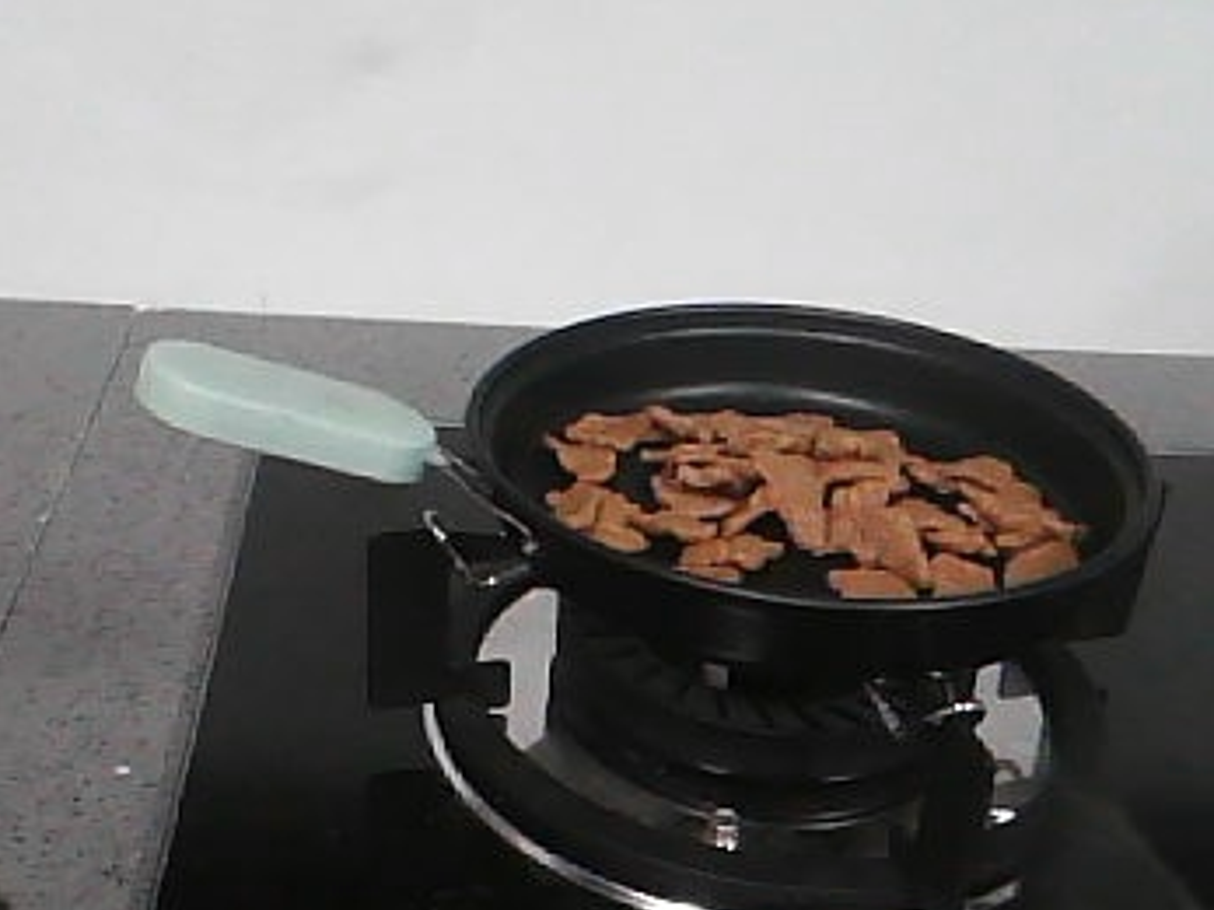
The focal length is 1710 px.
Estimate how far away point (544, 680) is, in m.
0.447
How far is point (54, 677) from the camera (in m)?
0.464
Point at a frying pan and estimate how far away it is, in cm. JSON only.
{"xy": [956, 397], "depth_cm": 46.8}
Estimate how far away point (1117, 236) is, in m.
0.681
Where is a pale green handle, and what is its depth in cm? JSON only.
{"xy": [204, 390], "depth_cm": 34.9}
